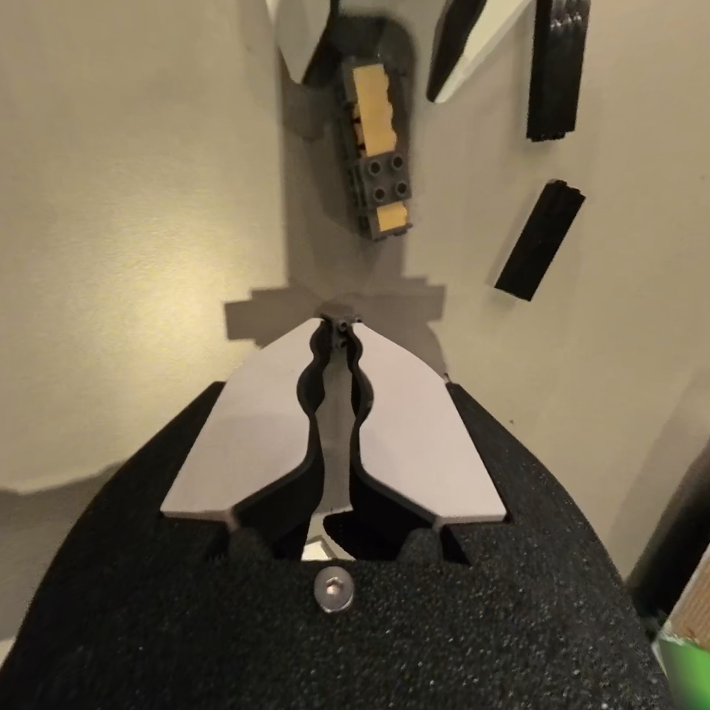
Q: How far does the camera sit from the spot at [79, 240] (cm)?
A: 11.6 cm
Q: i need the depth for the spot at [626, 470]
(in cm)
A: 24.2 cm
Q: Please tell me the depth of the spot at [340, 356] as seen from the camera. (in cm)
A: 15.8 cm
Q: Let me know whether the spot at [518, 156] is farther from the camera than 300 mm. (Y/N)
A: N
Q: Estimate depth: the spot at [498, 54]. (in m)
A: 0.131 m
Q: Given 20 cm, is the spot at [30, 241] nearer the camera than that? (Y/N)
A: Y
